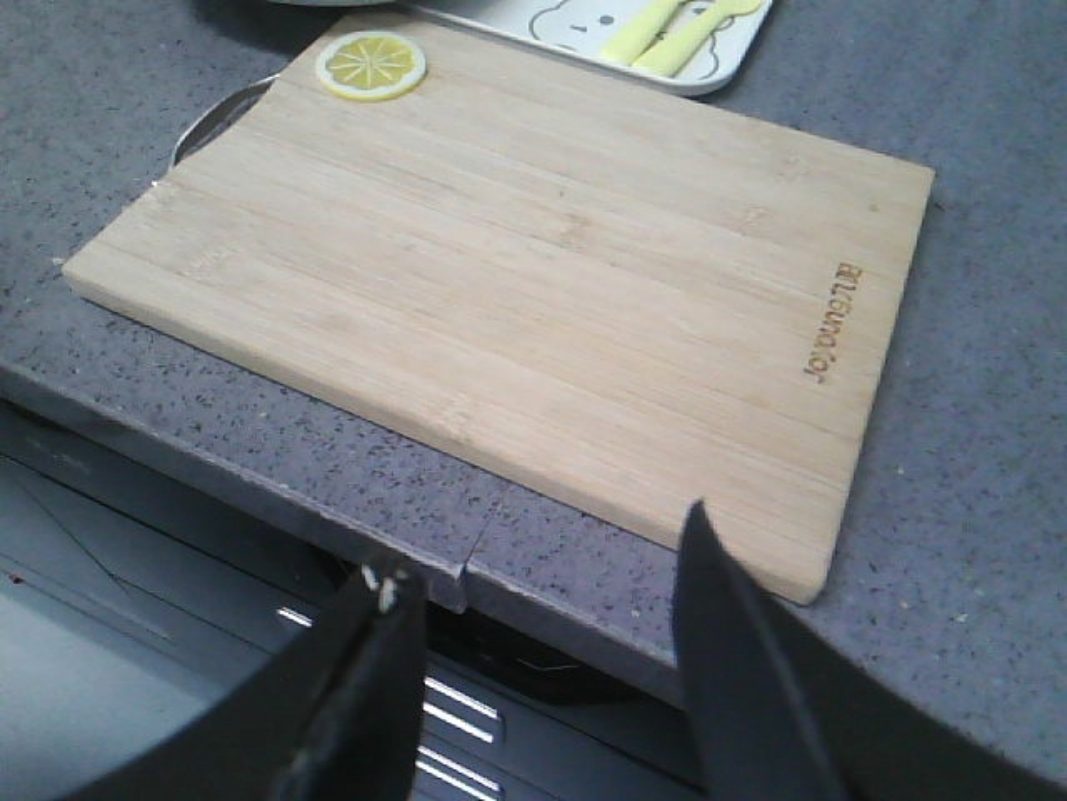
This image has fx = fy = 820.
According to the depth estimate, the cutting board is 349 millimetres from the camera.
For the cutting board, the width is 322 millimetres.
